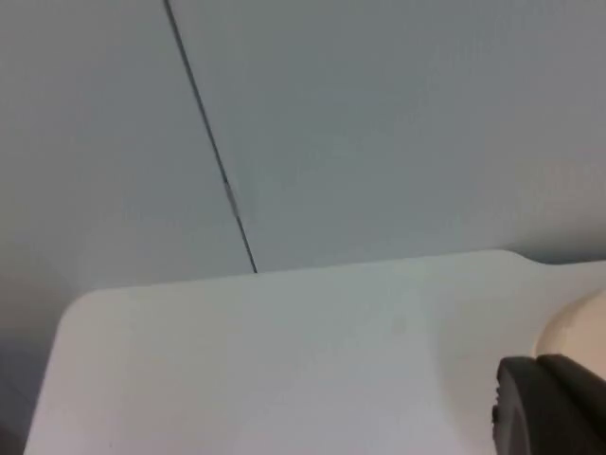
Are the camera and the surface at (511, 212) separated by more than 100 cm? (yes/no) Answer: no
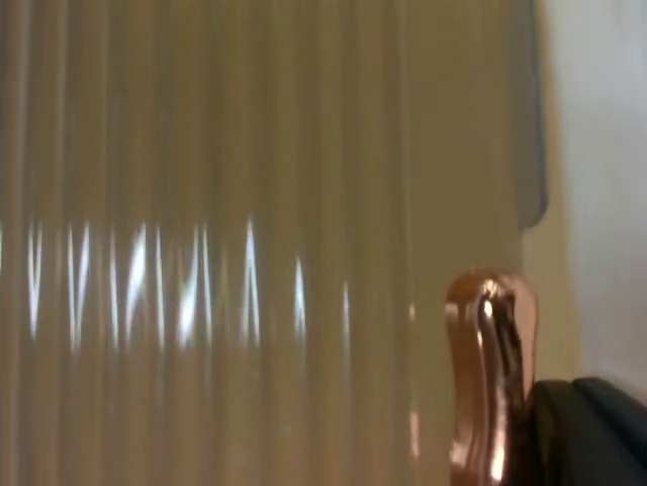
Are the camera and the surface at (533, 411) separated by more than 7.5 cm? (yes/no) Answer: yes
